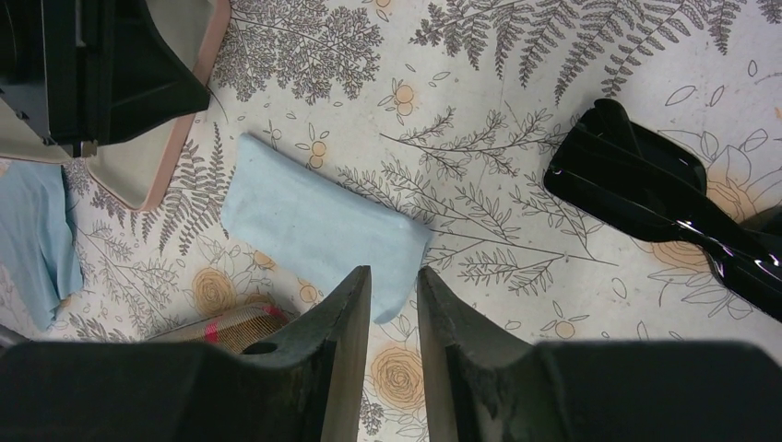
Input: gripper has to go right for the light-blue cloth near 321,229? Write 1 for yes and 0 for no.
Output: 0
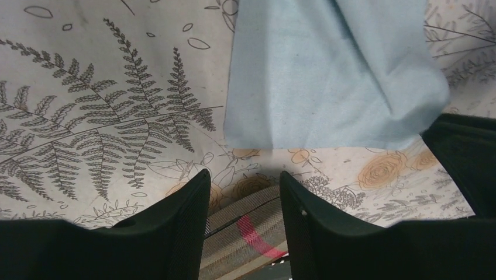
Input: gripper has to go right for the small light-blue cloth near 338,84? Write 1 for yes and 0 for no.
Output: 1
